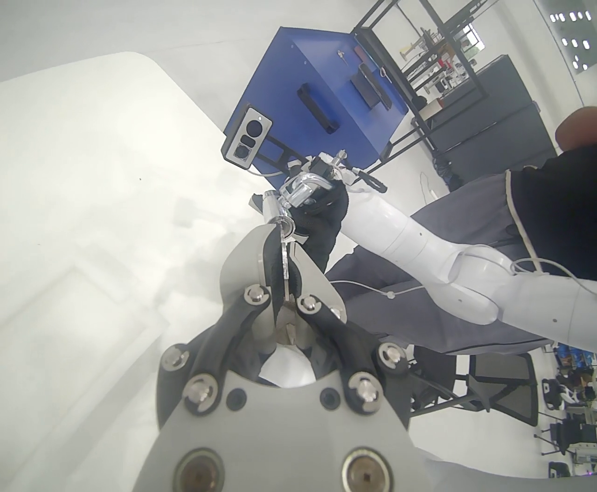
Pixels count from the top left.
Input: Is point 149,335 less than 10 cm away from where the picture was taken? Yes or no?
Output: No.
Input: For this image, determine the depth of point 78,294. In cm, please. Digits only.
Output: 28.2
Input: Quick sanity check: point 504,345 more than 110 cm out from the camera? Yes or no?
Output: No.
